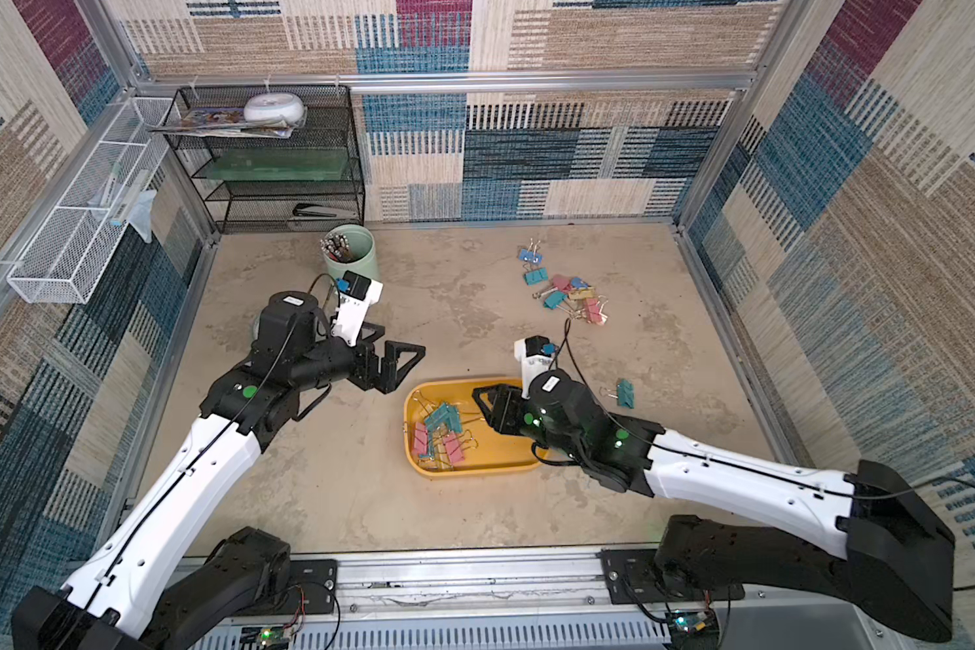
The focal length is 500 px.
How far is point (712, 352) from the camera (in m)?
1.015
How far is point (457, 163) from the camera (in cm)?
113.9
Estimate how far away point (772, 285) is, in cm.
96.4
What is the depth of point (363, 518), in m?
0.816
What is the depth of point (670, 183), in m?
1.188
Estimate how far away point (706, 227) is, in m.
1.183
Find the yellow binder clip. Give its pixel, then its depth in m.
(442, 461), 0.847 m
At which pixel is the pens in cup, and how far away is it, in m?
(336, 246), 0.954 m
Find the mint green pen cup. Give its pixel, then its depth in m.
(362, 260), 0.963 m
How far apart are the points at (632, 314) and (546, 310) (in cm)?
18.6
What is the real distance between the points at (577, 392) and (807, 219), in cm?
60.2
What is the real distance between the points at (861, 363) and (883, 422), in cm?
8.7
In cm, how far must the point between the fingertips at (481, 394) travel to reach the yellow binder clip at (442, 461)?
14.4
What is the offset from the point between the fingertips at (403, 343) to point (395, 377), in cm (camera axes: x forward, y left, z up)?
-7.3, 0.6, -3.5
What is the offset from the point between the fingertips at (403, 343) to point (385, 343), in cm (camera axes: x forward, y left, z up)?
-9.3, 1.8, 1.3
